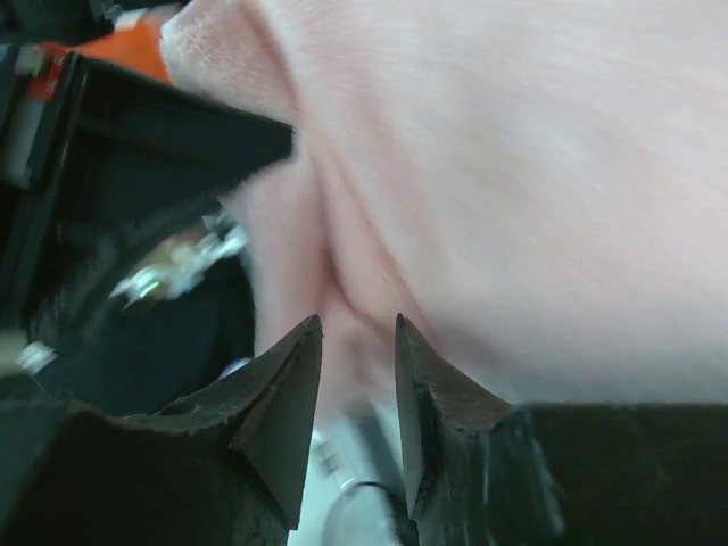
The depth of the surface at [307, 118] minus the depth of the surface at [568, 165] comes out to 2.8 inches.
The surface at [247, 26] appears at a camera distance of 6.4 inches.
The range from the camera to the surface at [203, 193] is 6.6 inches.
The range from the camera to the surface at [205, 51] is 6.5 inches.
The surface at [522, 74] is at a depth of 3.8 inches.
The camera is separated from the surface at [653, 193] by 3.2 inches.
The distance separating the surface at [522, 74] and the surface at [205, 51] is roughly 4.8 inches.
